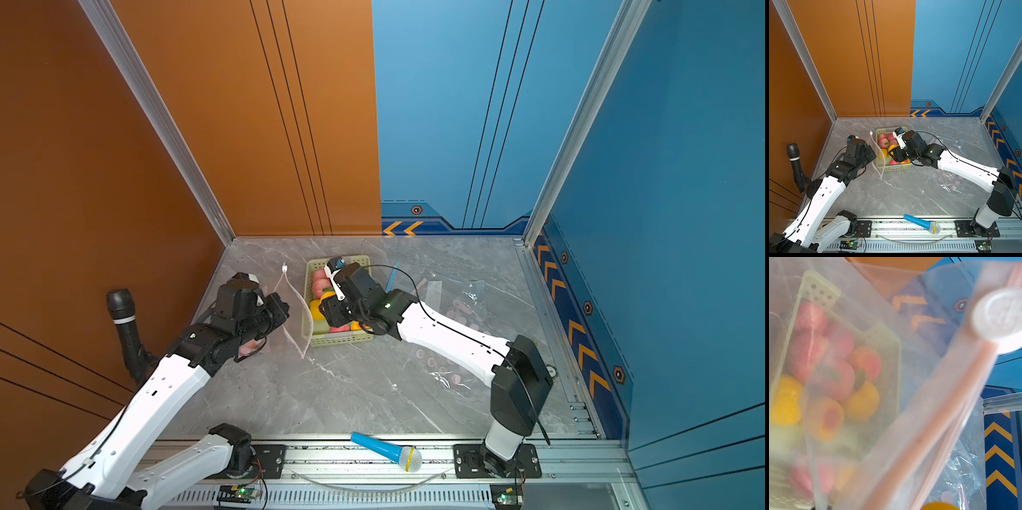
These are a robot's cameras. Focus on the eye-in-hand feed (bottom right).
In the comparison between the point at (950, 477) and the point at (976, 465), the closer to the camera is the point at (950, 477).
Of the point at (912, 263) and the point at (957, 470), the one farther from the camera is the point at (957, 470).
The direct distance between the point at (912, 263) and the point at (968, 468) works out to 53.9 centimetres.
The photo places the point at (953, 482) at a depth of 63.0 centimetres.
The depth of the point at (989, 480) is 86.9 centimetres.
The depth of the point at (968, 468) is 71.1 centimetres.
